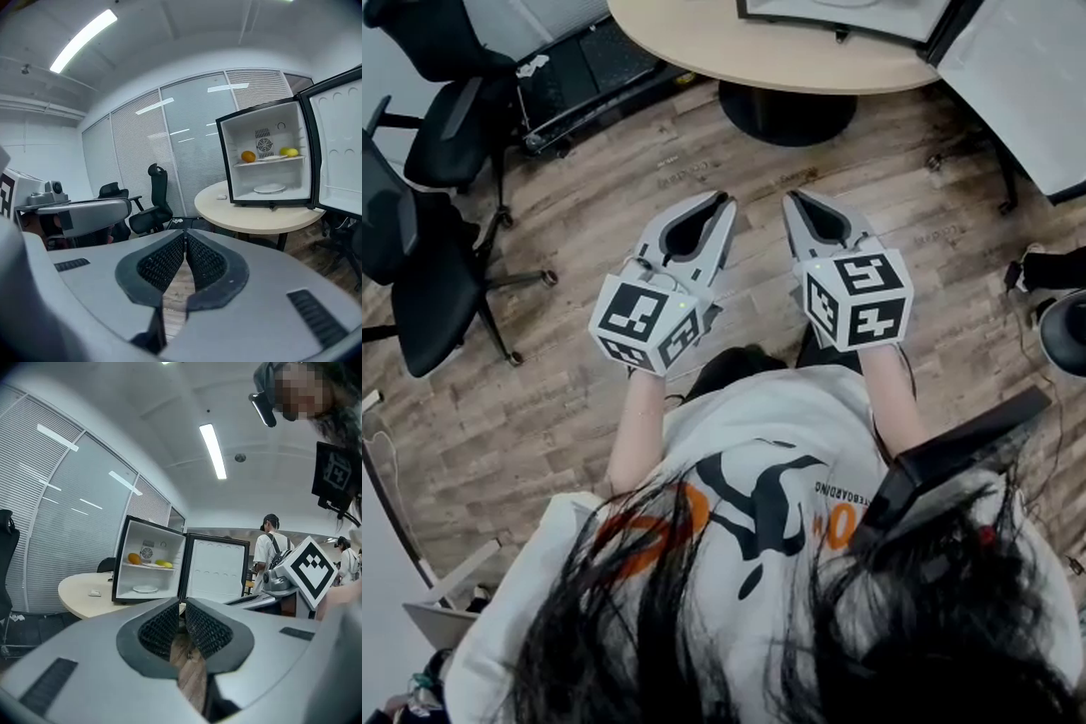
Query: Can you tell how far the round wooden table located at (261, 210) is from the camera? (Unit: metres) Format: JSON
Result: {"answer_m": 0.42}
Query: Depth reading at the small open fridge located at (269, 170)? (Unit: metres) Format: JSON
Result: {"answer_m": 0.52}
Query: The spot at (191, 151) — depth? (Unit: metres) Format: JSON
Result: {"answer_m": 1.50}
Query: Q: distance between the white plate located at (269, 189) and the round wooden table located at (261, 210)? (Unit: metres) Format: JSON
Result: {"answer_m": 0.13}
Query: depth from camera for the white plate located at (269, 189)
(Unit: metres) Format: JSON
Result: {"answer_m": 0.46}
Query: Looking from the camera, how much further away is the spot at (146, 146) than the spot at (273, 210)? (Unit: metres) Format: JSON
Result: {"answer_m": 1.25}
